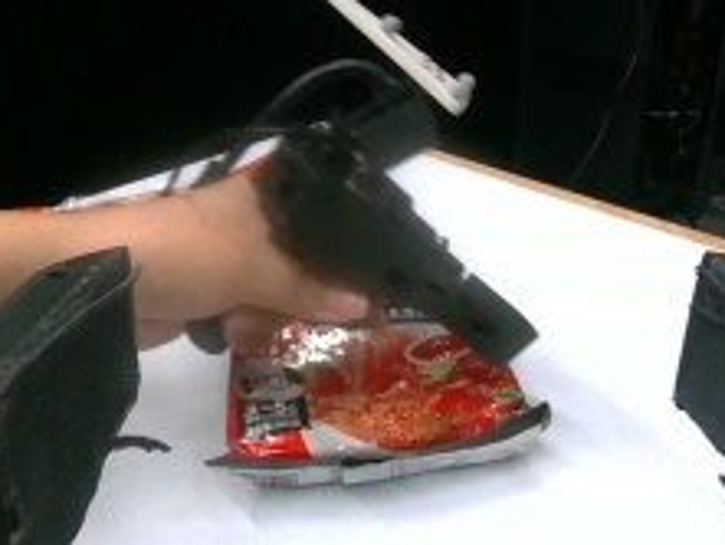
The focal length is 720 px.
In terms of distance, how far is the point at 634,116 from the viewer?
1626 millimetres

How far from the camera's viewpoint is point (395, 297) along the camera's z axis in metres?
0.285

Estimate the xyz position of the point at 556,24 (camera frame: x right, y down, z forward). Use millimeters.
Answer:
(407, -524, 1509)

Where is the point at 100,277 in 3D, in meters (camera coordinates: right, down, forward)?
(-0.032, 0.001, 0.087)

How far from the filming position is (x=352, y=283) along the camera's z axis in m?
0.289

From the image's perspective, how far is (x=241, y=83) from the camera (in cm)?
144.1

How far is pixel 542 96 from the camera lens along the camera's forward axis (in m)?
1.606

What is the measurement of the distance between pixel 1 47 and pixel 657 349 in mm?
1066

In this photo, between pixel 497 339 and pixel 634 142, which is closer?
pixel 497 339

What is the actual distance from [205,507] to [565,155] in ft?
4.988

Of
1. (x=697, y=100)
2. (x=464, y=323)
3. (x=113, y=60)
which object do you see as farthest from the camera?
(x=697, y=100)

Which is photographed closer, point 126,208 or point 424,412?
point 126,208

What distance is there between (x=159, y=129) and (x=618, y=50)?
38.31 inches

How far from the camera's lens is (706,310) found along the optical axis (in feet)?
0.303

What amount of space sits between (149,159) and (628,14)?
101.8 centimetres

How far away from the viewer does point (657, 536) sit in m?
0.299

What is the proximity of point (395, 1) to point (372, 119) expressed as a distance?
144.5cm

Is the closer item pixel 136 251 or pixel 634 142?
pixel 136 251

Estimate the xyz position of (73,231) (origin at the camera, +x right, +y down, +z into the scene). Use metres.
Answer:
(-0.115, -0.016, 0.280)

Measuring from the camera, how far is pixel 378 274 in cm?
28.1

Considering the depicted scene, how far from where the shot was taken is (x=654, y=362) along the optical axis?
399 mm

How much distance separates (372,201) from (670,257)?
307 millimetres

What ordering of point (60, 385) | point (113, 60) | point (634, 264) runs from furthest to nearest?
point (113, 60) > point (634, 264) > point (60, 385)
